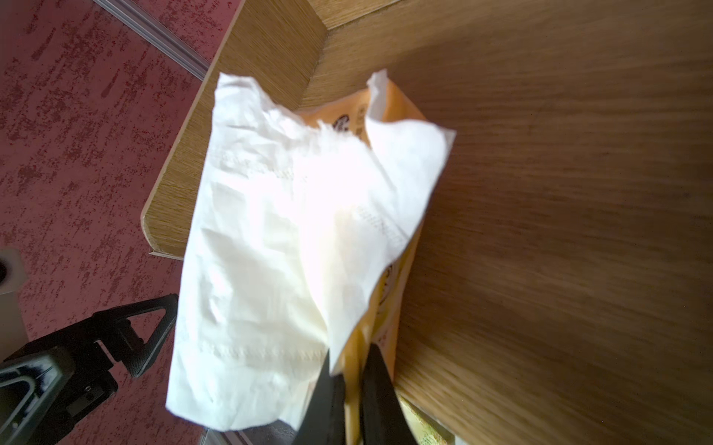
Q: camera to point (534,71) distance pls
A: 0.125 m.
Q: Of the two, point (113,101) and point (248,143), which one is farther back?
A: Point (113,101).
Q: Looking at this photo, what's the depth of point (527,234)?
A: 0.107 m.
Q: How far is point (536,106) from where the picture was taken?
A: 0.120 m.
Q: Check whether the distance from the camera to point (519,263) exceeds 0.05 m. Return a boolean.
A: True
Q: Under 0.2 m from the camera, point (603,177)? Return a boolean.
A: True
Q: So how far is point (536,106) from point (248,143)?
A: 0.136 m.
